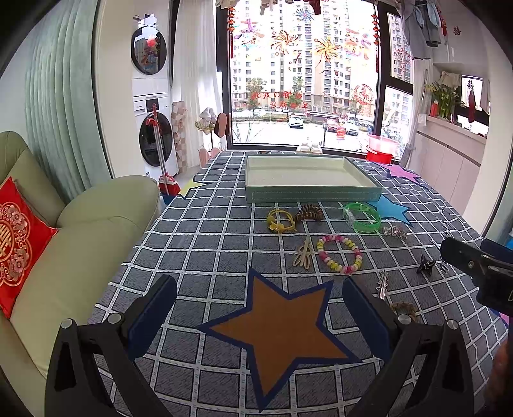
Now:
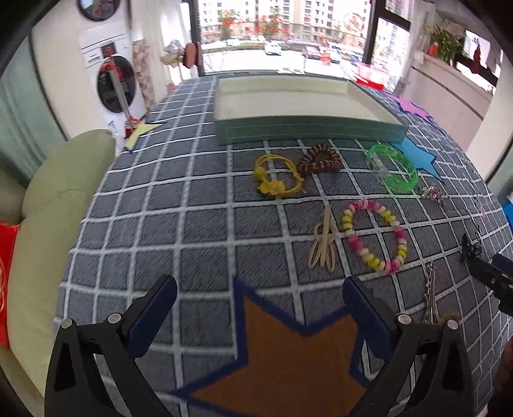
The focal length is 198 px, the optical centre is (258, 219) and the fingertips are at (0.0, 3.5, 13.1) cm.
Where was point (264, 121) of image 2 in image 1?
[276, 189]
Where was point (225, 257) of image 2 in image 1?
[246, 257]
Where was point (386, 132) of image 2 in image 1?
[363, 195]
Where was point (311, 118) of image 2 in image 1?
[306, 188]
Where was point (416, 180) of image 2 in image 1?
[380, 224]
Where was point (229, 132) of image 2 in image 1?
[253, 195]
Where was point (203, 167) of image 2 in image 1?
[236, 214]
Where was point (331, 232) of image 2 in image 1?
[309, 250]
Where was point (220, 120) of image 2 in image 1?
[248, 186]
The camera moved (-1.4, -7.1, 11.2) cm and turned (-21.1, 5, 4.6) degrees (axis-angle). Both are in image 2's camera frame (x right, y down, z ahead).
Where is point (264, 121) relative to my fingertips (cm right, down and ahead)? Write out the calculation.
In image 1: (276, 189)
Lens distortion: too large to triangulate
Estimated depth ≈ 20.1 cm
Right of the camera ≈ 0.6 cm
Down from the camera ≈ -10.8 cm
Offset = (right, down, depth) - fingertips = (0.6, -10.8, 20.1) - (0.0, 3.5, 13.1) = (0.6, -14.3, 7.0) cm
Between the fingers? no
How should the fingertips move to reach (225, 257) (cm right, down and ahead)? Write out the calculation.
In image 1: (246, 257)
Lens distortion: small
Corrected for the turn = (246, 257) rotated by (21.1, -5, -4.6) degrees = (229, 185)
Disparity in y = 185 - 257 = -72 px
Pixels from centre = 185 - 219 = -34 px
Depth = (focal length · move down - pixels from centre · move ahead) / disparity = (198 · (-7.1) - (-34) · 11.2) / (-72) = (-1405.8 - (-380.8)) / (-72) = -1025 / (-72) = 14.2 cm
Right of the camera = (x - centre x) · depth / focal length = (225 - 258) · 14.2 / 198 = -2.4 cm
Down from the camera = (y - centre y) · depth / focal length = (257 - 219) · 14.2 / 198 = 2.7 cm
Offset = (right, down, depth) - fingertips = (-2.4, 2.7, 14.2) - (0.0, 3.5, 13.1) = (-2.4, -0.8, 1.1) cm
Between the fingers? maybe
